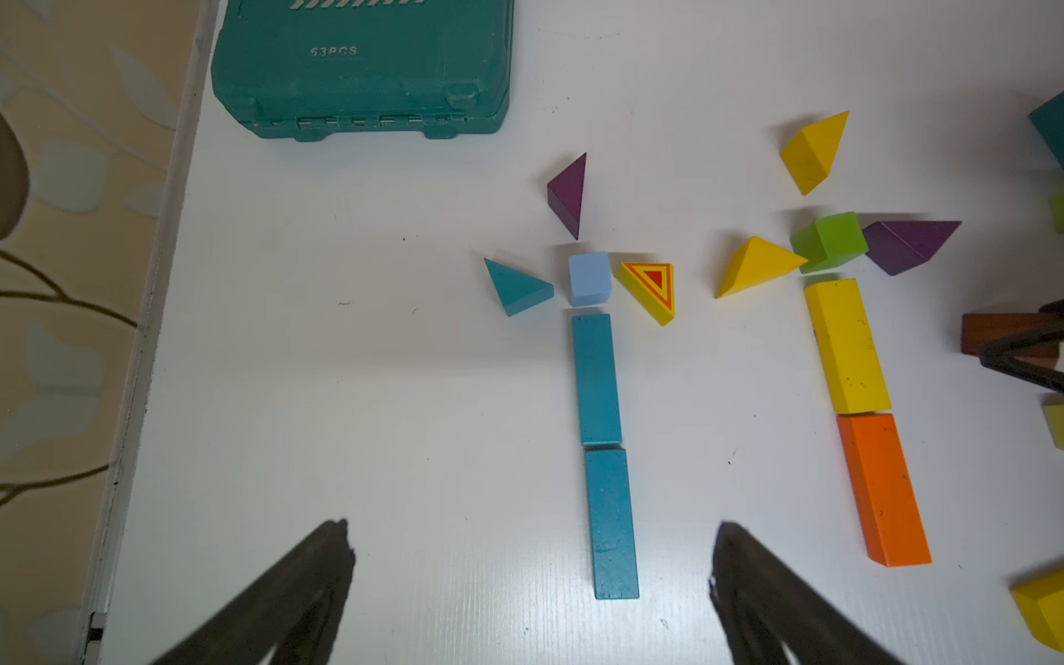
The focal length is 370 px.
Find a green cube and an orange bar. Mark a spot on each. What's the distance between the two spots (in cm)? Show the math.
Green cube: pixel (829, 241), depth ≈ 26.6 cm
Orange bar: pixel (892, 525), depth ≈ 24.3 cm
Gap across the image ≈ 18.1 cm
Depth gap = 26.6 - 24.3 = 2.3 cm
Straight-line distance = √(gap across the image² + depth gap²) = √(18.1² + 2.3²) = 18.2 cm
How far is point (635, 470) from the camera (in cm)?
27.2
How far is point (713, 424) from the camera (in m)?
0.274
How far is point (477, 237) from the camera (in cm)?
31.7
